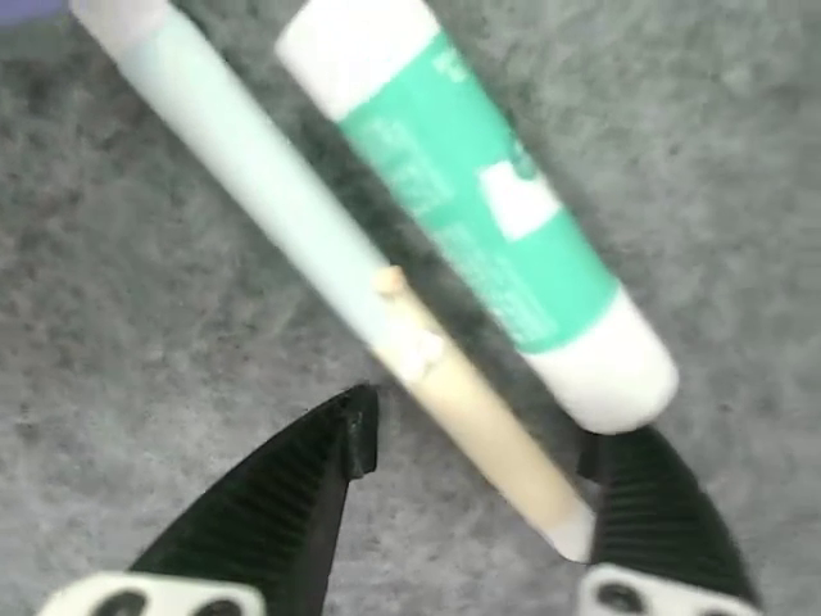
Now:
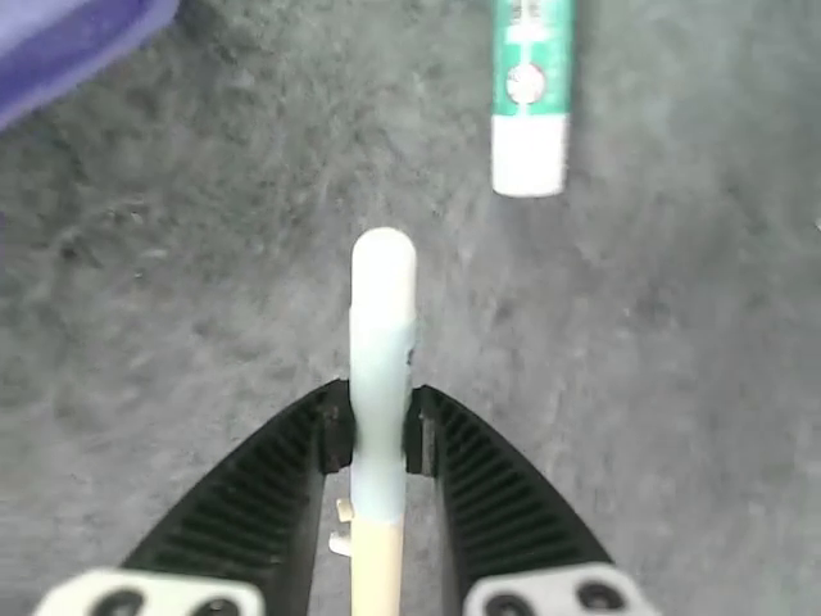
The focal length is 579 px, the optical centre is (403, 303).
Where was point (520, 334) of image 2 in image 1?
[479, 572]
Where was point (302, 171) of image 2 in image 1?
[254, 283]
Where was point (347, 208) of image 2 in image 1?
[305, 355]
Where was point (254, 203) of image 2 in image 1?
[162, 301]
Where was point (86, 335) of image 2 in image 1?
out of view
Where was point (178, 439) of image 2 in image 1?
out of view
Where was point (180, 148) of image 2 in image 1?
[61, 181]
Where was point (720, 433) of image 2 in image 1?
out of view
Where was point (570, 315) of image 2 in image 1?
[553, 571]
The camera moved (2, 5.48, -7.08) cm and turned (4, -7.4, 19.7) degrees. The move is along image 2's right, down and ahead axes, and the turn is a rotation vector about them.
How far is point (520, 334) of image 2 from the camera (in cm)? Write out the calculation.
In image 1: (479, 572)
Lens distortion: small
Corrected for the turn = (479, 572) rotated by (-4, 7.4, -19.7) degrees = (660, 575)
Disparity in y = 575 − 334 = 241 px
Pixels from centre = 575 − 303 = 272 px
Depth = (focal length × move down − pixels from centre × move ahead) ÷ disparity = (579 × 5.48 − 272 × (-7.08)) ÷ 241 = (3172.92 − (-1925.76)) ÷ 241 = 5098.68 ÷ 241 = 21.2 cm
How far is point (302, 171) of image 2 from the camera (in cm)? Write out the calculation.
In image 1: (254, 283)
Lens distortion: small
Corrected for the turn = (254, 283) rotated by (-4, 7.4, -19.7) degrees = (339, 360)
Disparity in y = 360 − 171 = 189 px
Pixels from centre = 360 − 303 = 57 px
Depth = (focal length × move down − pixels from centre × move ahead) ÷ disparity = (579 × 5.48 − 57 × (-7.08)) ÷ 189 = (3172.92 − (-403.56)) ÷ 189 = 3576.48 ÷ 189 = 18.9 cm
